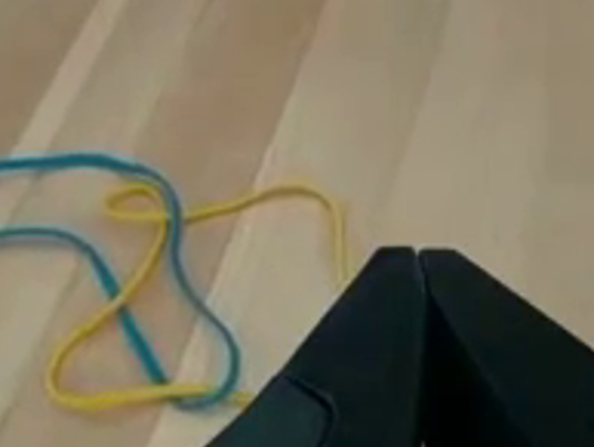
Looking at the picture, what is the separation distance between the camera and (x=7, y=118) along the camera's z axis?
0.375 meters

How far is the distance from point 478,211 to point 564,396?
10.12 inches

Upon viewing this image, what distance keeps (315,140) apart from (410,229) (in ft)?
0.162

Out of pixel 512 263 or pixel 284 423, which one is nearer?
pixel 284 423

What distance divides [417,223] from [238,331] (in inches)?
2.64

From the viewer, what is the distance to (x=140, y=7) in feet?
1.295

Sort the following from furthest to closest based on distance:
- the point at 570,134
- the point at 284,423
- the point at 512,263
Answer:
the point at 570,134 → the point at 512,263 → the point at 284,423

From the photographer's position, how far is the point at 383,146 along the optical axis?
0.344 meters

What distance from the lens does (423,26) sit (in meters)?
0.369

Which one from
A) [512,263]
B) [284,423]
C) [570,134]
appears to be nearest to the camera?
[284,423]

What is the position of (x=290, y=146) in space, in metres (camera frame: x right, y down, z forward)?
(-0.002, -0.028, 0.350)

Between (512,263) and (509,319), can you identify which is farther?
(512,263)

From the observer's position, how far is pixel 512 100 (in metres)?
0.346

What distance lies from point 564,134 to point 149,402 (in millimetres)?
161

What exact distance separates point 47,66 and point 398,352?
33.2 cm

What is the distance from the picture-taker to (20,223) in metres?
0.349

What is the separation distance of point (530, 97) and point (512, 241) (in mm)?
58

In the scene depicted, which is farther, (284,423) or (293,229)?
(293,229)

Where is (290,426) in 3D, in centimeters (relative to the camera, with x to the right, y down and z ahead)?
(0.0, 1.3, 6.8)

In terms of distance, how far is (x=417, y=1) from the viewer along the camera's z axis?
1.232 feet

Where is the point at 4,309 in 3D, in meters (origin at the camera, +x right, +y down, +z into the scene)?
(-0.096, 0.028, 0.333)

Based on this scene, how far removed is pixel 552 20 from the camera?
1.186 feet

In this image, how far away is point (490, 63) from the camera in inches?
13.99
